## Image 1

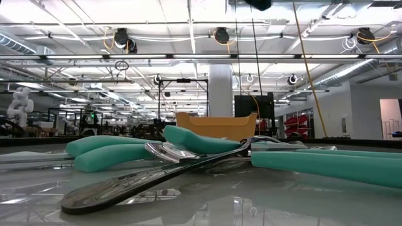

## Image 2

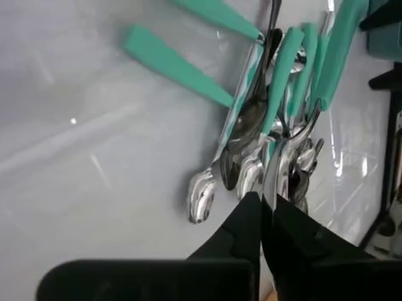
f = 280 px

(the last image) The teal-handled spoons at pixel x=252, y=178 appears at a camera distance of 12 inches.
